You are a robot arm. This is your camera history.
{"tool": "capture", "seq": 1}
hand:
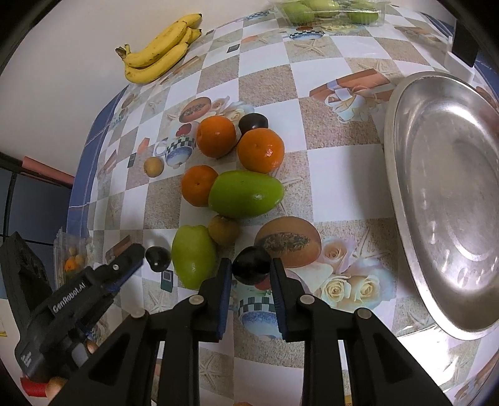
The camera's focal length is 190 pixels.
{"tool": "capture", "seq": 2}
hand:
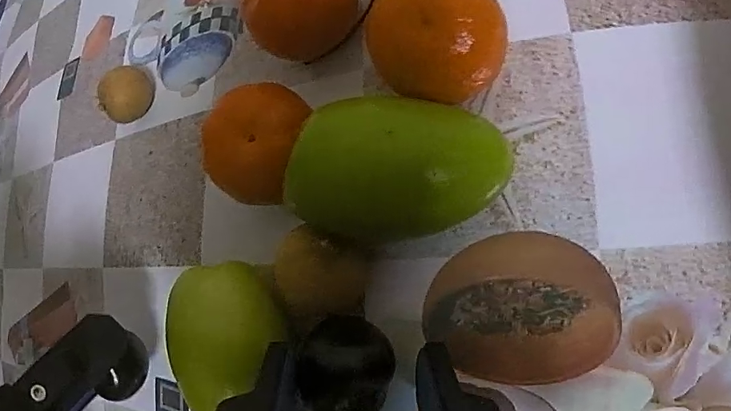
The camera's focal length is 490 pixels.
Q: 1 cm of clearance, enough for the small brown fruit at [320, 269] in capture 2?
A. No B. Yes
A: A
